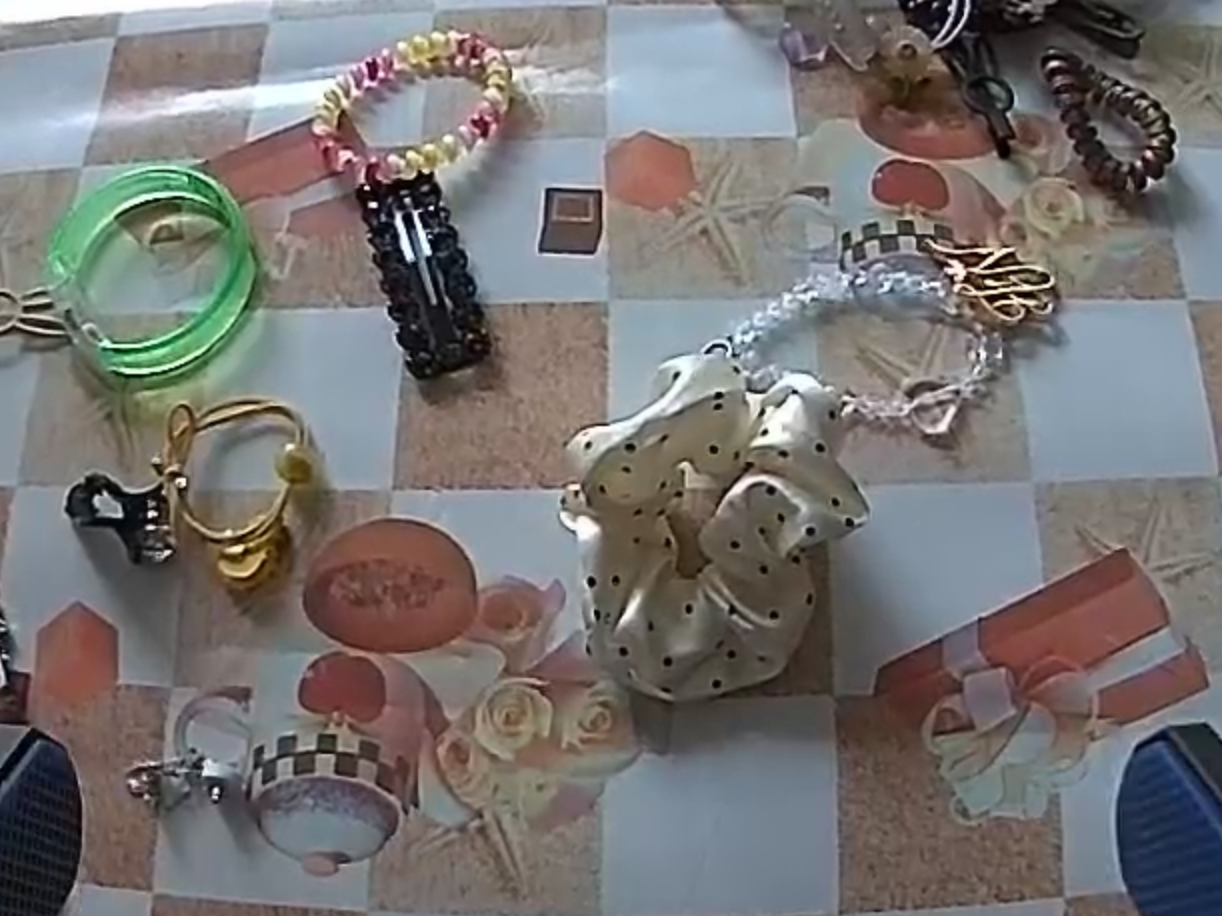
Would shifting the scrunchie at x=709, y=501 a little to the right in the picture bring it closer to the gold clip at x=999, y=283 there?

yes

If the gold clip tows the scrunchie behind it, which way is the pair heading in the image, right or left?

right

